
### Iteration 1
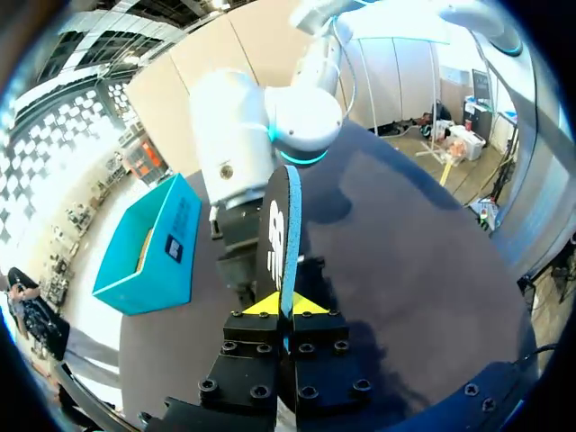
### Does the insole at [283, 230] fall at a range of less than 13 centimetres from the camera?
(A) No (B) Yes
(B) Yes

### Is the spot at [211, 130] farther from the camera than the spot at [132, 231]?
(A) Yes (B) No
(B) No

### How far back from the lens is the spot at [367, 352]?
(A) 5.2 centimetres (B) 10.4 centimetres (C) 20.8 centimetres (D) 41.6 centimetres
(C) 20.8 centimetres


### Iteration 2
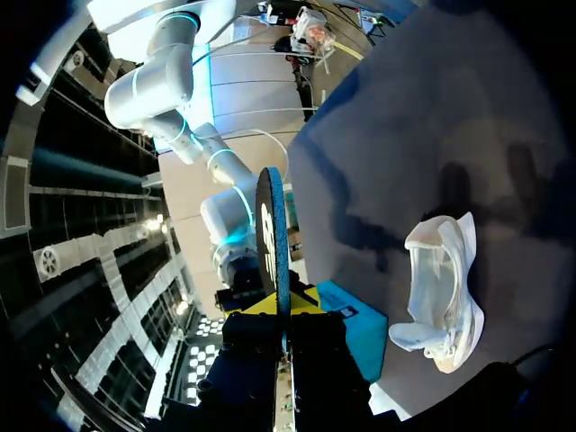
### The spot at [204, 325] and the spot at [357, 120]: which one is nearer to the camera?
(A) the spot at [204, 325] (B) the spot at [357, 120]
(B) the spot at [357, 120]

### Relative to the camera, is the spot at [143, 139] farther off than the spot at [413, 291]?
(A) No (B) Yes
(B) Yes

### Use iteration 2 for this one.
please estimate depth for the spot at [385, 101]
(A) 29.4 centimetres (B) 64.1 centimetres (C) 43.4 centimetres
(A) 29.4 centimetres

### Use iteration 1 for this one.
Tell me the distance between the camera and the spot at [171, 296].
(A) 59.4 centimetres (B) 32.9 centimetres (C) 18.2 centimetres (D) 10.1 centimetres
(B) 32.9 centimetres


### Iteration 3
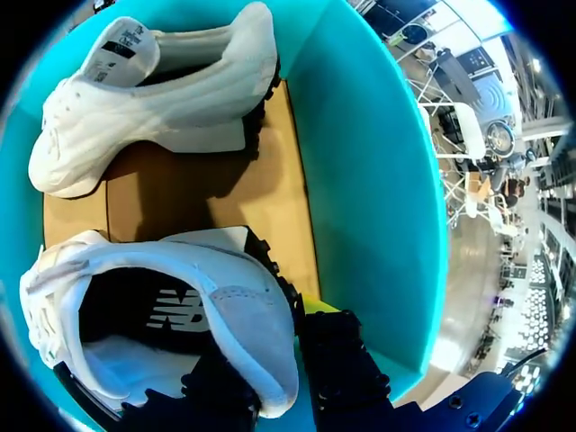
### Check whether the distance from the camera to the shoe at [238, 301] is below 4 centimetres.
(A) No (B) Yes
(A) No

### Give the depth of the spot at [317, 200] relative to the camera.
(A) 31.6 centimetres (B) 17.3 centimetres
(B) 17.3 centimetres

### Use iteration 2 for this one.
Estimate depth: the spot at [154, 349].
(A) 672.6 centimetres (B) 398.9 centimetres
(B) 398.9 centimetres


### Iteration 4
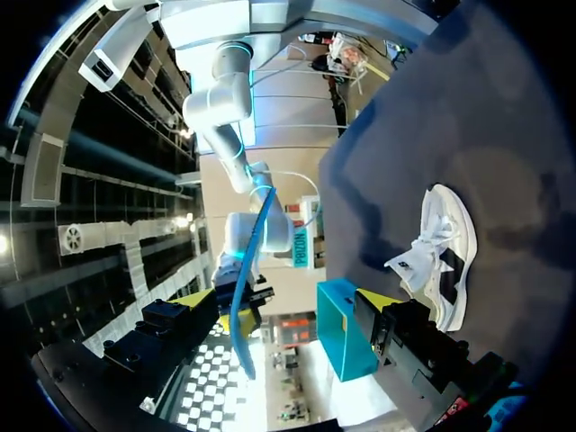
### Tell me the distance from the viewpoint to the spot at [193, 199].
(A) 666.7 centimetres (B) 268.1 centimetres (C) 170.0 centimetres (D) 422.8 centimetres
(A) 666.7 centimetres

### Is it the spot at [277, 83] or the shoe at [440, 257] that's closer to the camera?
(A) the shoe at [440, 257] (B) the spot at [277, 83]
(A) the shoe at [440, 257]

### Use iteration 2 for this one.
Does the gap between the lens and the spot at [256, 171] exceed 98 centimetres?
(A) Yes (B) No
(A) Yes

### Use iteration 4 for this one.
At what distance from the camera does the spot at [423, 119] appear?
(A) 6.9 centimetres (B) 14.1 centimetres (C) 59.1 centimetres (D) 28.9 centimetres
(D) 28.9 centimetres

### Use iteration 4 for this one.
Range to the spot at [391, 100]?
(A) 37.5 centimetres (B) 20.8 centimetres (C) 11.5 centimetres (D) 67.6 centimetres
(A) 37.5 centimetres

